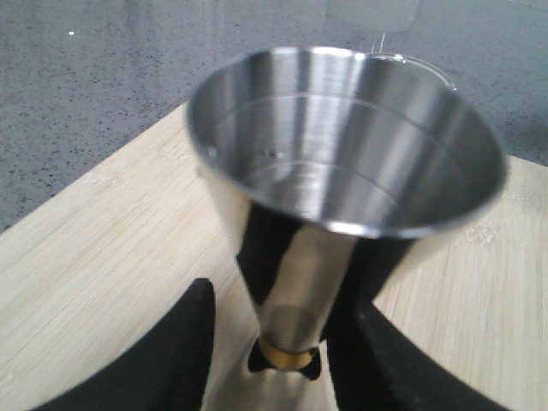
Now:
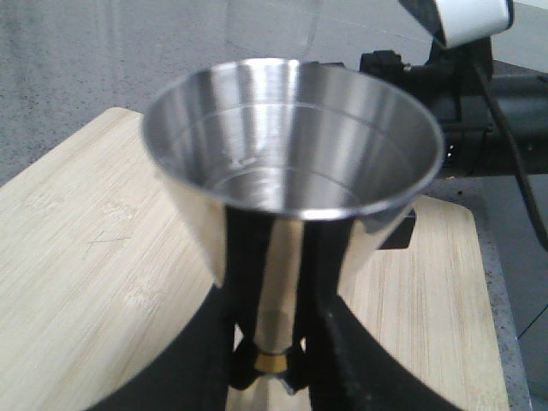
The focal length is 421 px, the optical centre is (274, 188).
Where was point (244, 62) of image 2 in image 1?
moved
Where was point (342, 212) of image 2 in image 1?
moved
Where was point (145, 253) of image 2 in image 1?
hidden
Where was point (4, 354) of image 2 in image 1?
[148, 294]
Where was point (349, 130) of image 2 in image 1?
moved
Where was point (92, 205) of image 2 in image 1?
hidden
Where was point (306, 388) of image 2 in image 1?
on the gripper
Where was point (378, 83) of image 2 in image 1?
moved
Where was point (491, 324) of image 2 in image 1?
out of view
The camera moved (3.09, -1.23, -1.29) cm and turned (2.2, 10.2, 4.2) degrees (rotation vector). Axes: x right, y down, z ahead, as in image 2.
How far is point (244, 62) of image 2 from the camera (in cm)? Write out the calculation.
In image 1: it moved, so can't triangulate
Depth: about 9.9 cm
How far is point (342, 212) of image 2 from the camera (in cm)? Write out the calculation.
In image 1: it moved, so can't triangulate
Depth: about 6.1 cm
